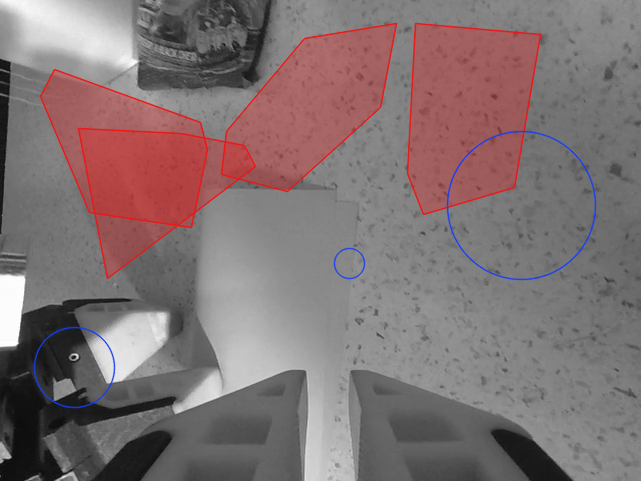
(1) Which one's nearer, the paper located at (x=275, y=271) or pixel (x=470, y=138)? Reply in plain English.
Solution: Should be pixel (x=470, y=138).
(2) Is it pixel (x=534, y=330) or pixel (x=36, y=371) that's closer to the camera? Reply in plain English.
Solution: That's pixel (x=534, y=330).
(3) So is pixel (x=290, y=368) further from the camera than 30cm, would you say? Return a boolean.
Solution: false
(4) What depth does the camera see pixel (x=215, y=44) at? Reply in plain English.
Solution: Roughly 22.4cm.
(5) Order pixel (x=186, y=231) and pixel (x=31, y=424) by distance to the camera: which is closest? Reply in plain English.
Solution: pixel (x=31, y=424)
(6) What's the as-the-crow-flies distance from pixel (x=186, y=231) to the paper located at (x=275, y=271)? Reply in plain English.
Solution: ~10.0cm
